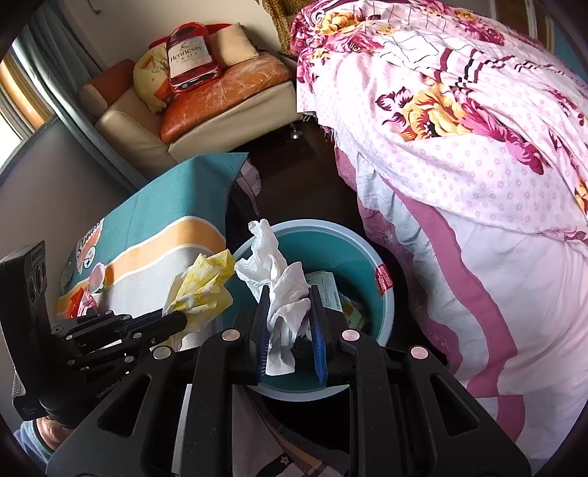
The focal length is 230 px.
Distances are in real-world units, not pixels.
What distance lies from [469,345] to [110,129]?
1.282 m

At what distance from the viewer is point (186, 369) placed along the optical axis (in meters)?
0.063

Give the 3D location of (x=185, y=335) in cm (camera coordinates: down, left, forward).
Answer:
(8.6, 9.2, 16.9)

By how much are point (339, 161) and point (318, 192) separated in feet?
1.345

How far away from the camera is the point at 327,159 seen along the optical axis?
3.413 feet

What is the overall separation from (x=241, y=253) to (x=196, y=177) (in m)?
0.174

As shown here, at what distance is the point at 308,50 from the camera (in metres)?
0.414

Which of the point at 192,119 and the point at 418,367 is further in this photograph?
the point at 192,119

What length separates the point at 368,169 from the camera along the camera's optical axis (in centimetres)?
37.4

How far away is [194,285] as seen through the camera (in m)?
0.163

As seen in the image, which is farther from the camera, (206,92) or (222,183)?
(206,92)

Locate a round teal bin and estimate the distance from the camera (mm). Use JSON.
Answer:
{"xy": [382, 305], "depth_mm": 240}

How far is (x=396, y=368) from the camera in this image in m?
0.063

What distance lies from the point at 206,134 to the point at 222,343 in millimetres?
1007

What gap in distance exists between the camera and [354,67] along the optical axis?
26.6cm

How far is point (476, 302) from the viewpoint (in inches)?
7.37

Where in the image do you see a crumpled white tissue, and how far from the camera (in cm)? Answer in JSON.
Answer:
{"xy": [279, 290], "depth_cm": 11.0}

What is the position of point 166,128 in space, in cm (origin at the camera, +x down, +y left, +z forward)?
(-49.3, 56.4, 82.8)
